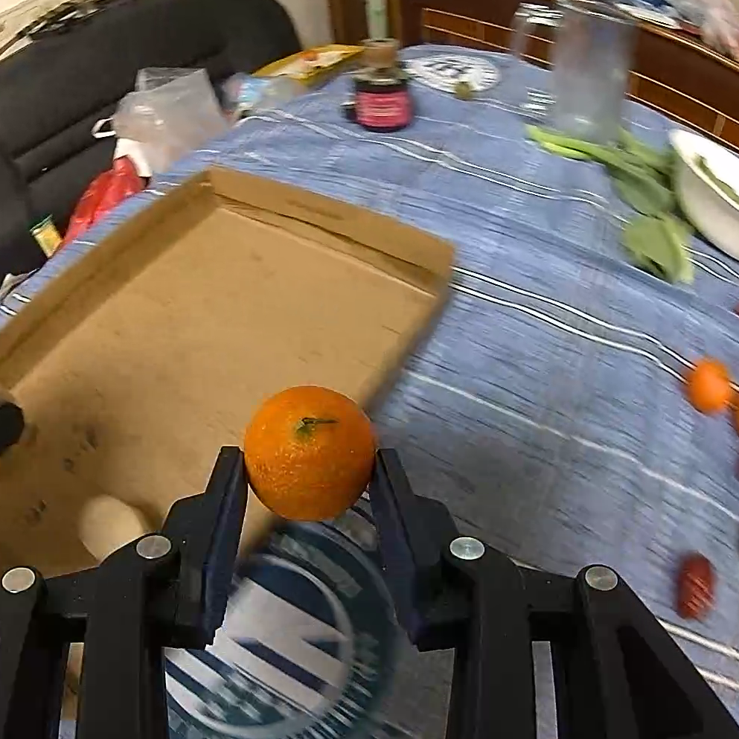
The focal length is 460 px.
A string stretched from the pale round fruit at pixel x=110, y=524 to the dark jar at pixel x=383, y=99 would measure 39.7 cm.
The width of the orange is 3.3 cm.
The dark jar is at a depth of 37.7 cm.
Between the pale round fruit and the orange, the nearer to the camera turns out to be the orange.
